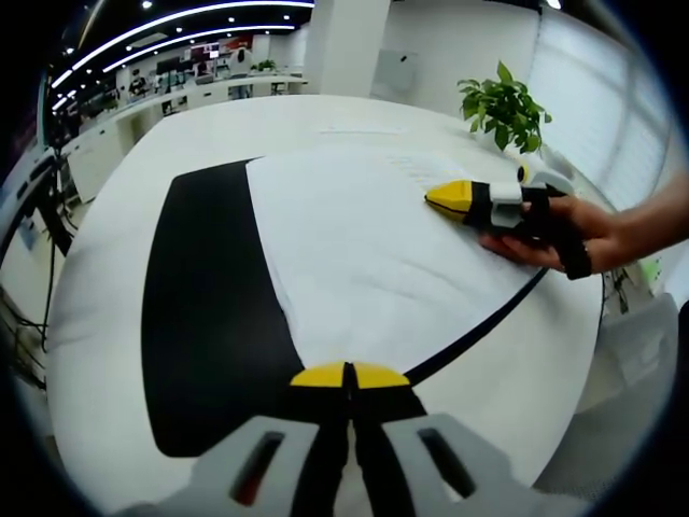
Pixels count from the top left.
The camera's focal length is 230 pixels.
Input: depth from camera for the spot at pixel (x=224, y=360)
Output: About 11.2cm.
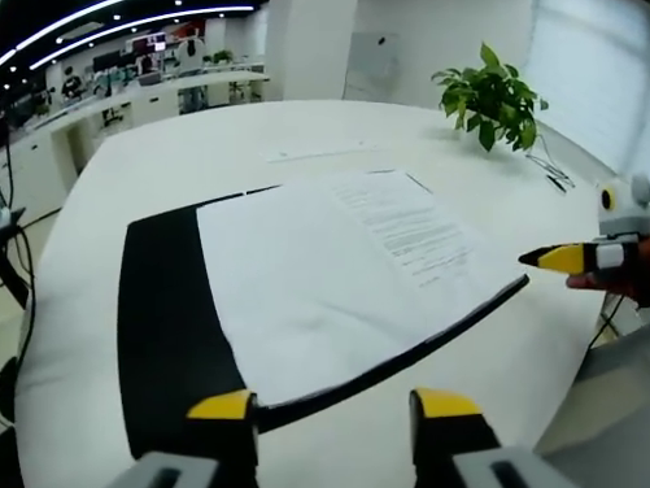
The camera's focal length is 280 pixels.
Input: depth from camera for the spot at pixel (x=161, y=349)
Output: About 19.7cm.
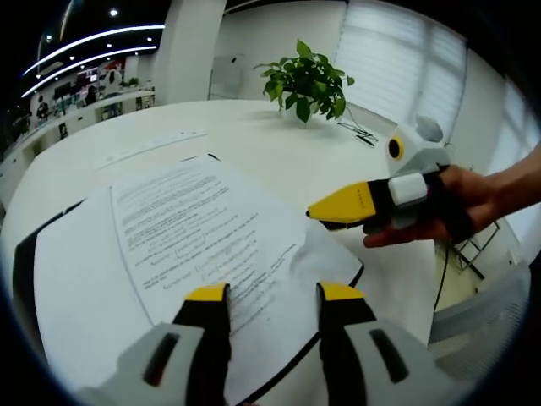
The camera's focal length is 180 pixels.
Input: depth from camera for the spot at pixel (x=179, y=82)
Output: About 189.1cm.
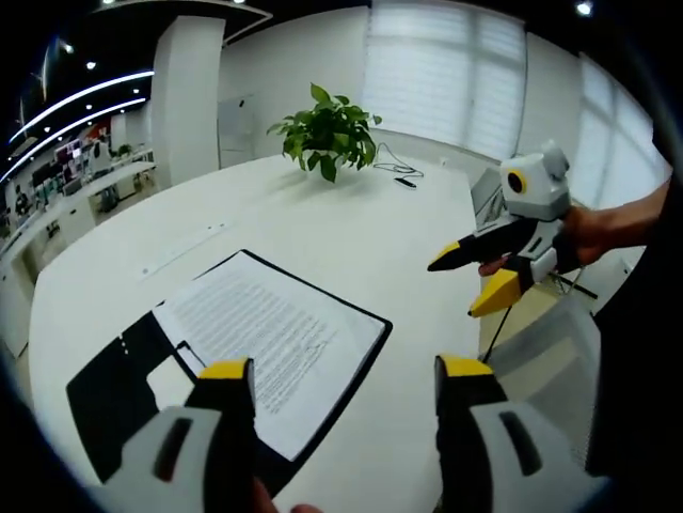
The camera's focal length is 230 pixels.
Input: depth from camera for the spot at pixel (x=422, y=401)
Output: About 21.1cm.
